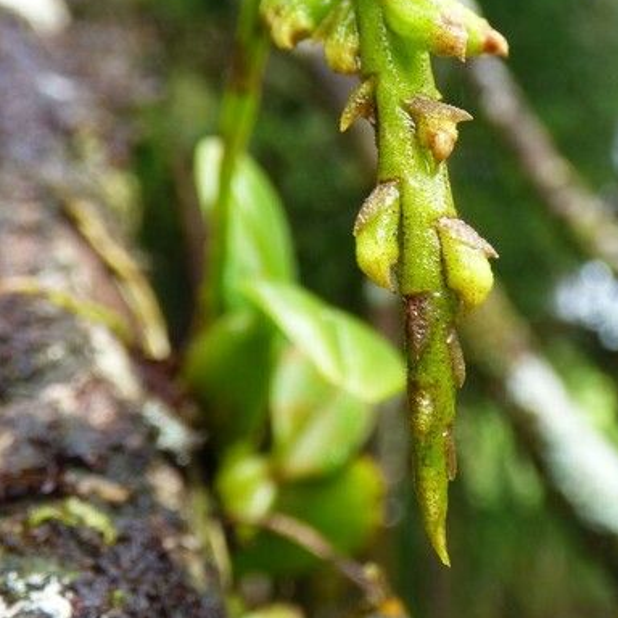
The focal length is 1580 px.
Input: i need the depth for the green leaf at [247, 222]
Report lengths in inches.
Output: 4.3 inches
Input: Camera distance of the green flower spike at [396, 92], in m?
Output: 0.071 meters
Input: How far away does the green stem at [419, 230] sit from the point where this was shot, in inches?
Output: 2.6 inches
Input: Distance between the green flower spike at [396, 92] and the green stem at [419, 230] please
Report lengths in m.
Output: 0.007 meters
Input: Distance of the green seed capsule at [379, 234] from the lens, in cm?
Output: 6.7 centimeters
